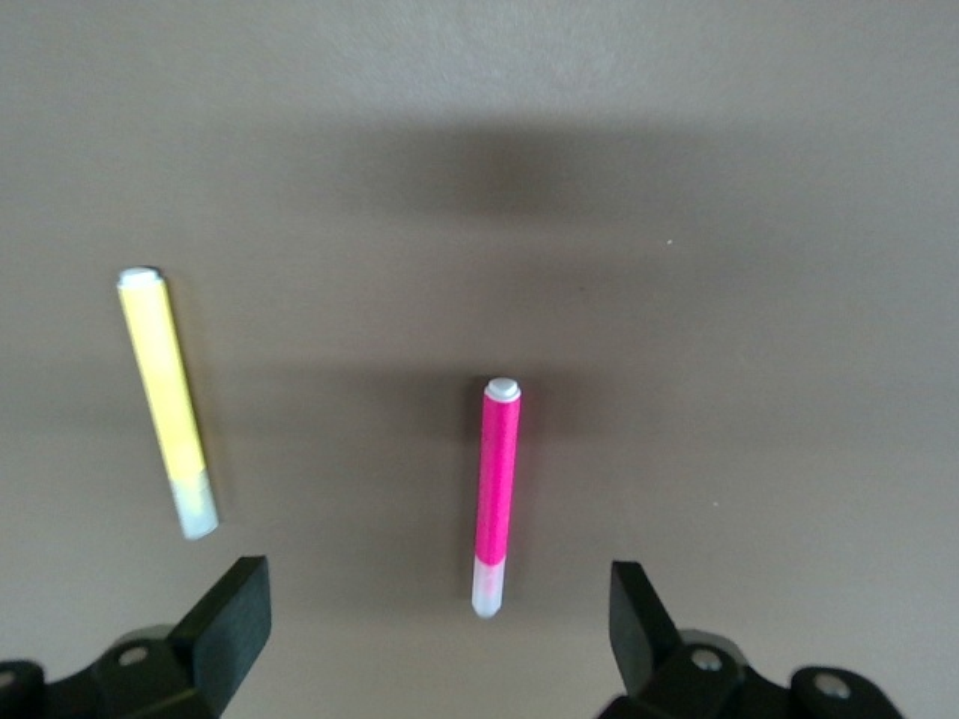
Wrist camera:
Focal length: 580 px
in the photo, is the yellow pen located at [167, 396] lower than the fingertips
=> no
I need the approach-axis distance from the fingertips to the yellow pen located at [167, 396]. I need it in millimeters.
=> 98
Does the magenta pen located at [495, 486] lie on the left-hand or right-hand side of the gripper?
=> right
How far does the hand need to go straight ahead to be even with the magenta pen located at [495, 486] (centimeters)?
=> 10
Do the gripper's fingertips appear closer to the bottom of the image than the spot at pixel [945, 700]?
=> no
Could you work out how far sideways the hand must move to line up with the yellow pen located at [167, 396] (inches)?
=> left by 5
